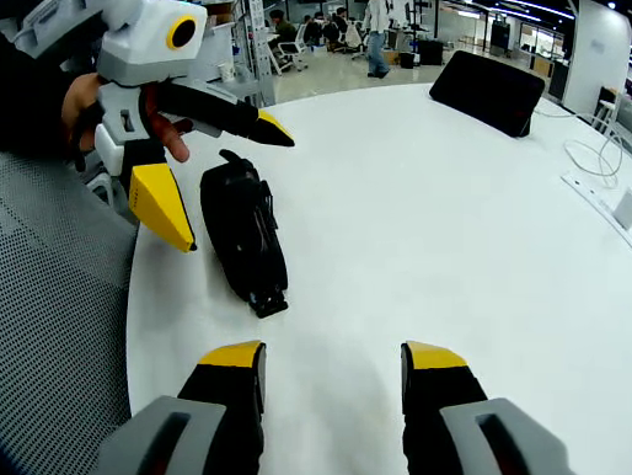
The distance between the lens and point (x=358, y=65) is 139 inches.
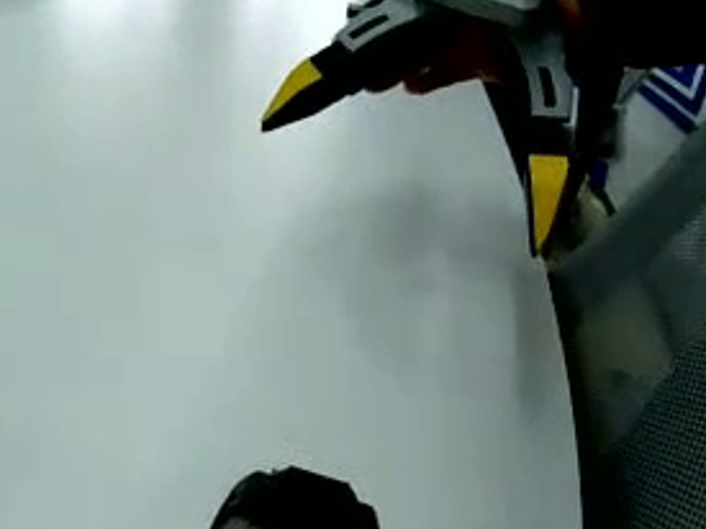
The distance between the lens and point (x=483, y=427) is 10 inches.
